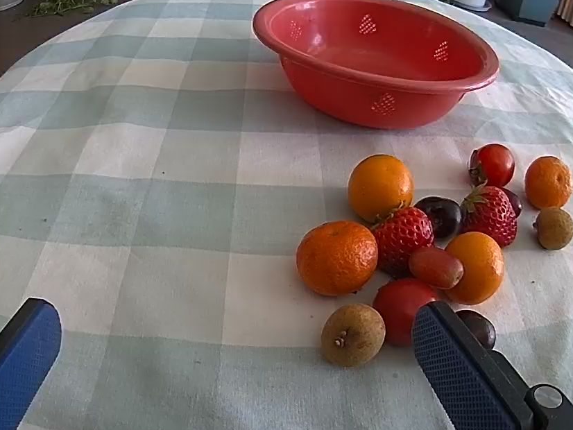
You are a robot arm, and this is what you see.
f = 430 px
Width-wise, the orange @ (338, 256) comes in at 40 mm.
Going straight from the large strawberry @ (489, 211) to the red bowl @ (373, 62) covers 219 mm.
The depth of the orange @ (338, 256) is 199 mm.
